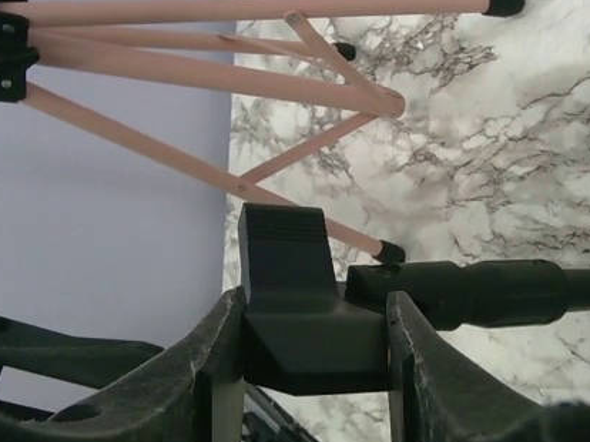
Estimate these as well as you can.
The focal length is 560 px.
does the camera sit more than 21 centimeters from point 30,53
yes
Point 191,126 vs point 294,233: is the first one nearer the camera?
no
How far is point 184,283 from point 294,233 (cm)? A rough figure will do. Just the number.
77
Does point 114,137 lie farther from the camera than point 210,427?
yes
